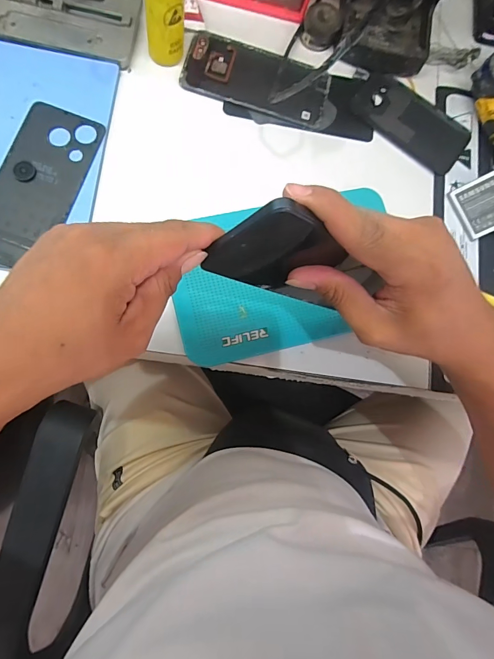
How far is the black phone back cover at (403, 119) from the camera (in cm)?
39.5
